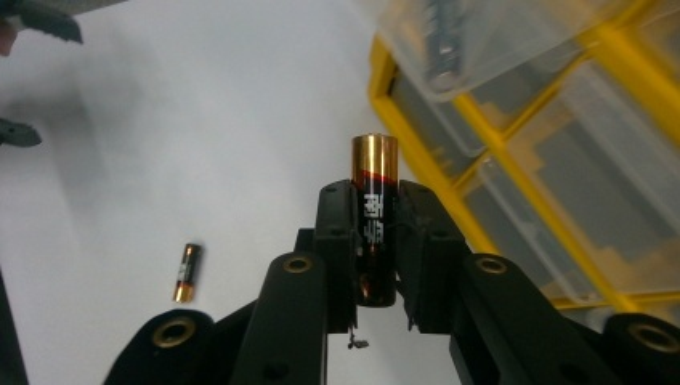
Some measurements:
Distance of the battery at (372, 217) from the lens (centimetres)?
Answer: About 9.3 cm from the camera.
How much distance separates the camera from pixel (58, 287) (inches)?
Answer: It's 11.6 in away.
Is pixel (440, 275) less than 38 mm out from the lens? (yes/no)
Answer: no
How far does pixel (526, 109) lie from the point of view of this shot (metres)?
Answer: 0.207 m.
